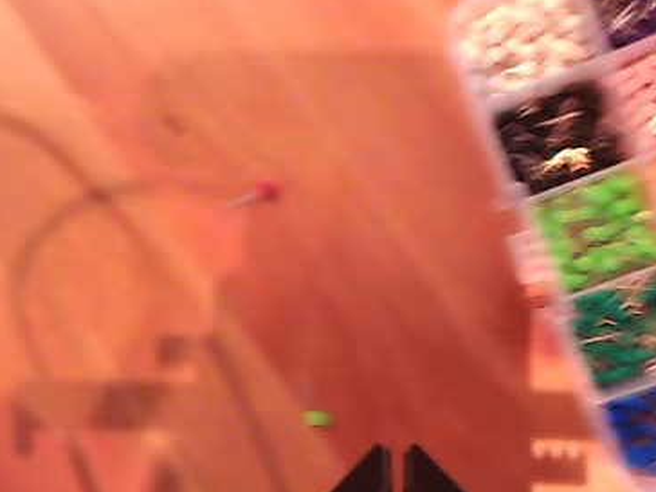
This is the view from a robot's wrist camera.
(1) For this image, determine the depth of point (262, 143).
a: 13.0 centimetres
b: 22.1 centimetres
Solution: b
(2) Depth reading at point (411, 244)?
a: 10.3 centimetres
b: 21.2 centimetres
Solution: b
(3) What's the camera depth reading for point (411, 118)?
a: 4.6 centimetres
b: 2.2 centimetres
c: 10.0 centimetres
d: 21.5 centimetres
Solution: d
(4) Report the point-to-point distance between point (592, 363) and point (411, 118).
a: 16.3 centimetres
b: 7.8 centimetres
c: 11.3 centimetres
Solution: b
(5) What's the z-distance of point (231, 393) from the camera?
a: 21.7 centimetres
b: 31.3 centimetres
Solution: a
